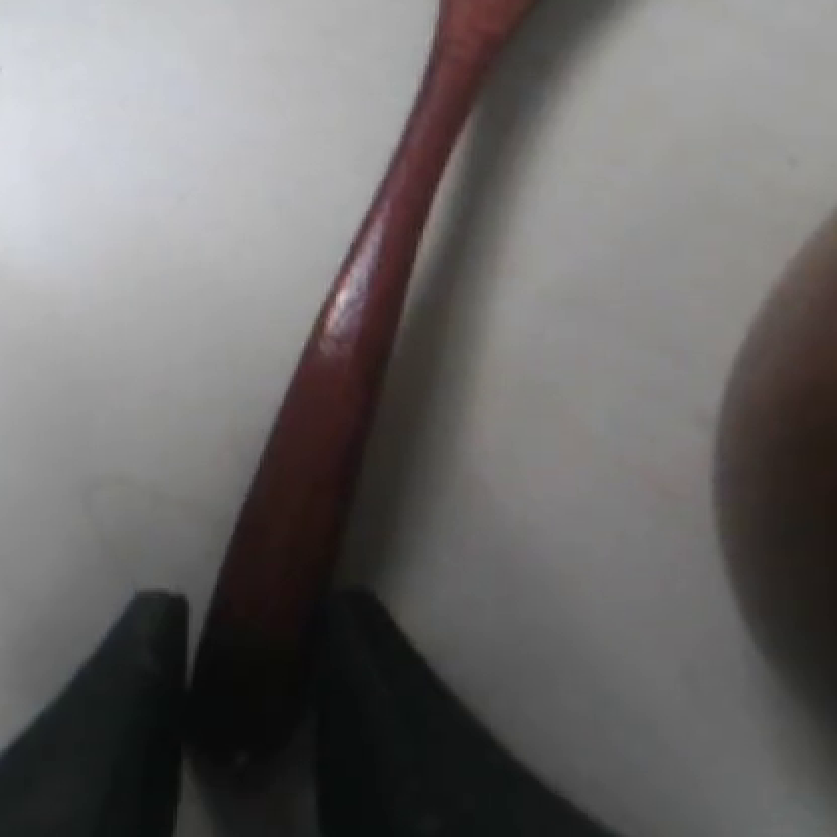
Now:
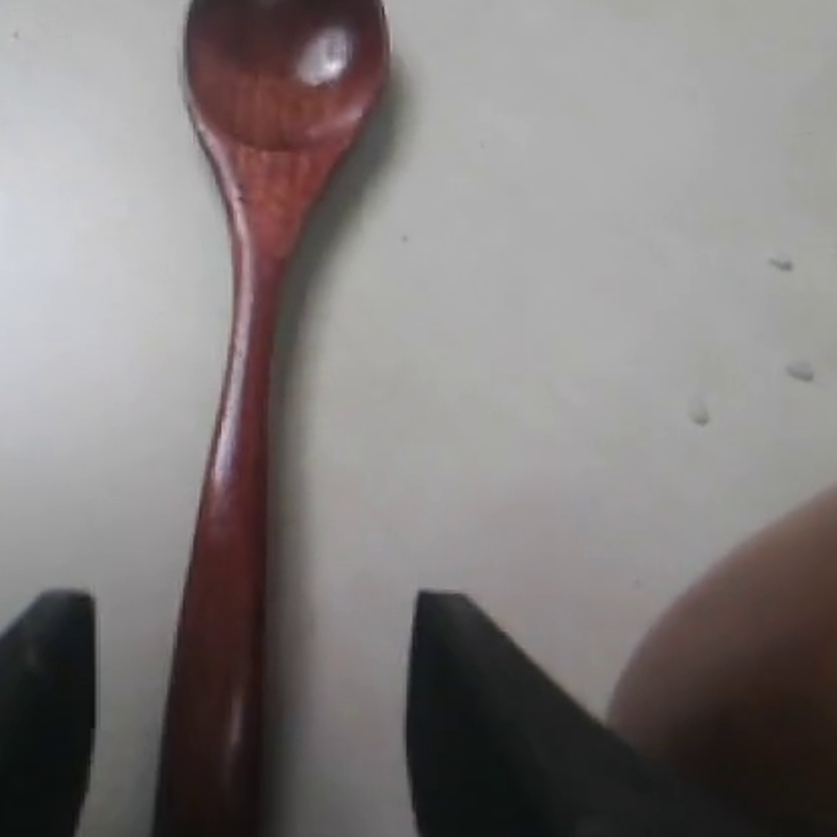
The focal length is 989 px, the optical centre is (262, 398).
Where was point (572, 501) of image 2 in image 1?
[695, 99]
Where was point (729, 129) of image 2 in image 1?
out of view
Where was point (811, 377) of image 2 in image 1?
out of view
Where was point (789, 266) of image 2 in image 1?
out of view
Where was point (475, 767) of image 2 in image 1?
on the gripper
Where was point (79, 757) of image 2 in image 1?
on the gripper
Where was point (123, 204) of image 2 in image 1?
out of view
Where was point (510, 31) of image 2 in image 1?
out of view
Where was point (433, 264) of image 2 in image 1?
out of view
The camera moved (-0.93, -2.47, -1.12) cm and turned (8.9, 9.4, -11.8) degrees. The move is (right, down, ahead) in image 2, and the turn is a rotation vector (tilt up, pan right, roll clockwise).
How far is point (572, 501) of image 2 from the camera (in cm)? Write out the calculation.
In image 1: (695, 99)
Lens distortion: small
With the camera's turn undone = (695, 99) rotated by (-8.9, -9.4, 11.8) degrees = (537, 342)
Parallax in y = 342 − 501 = -159 px
Pixels from centre = 342 − 398 = -56 px
Depth = (focal length × move down − pixels from centre × move ahead) ÷ parallax = (989 × (-2.47) − (-56) × (-1.12)) ÷ (-159) = (-2442.83 − 62.72) ÷ (-159) = -2505.55 ÷ (-159) = 15.8 cm
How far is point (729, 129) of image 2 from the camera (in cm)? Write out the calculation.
In image 1: out of view, so can't triangulate
Estimated depth ≈ 19.5 cm
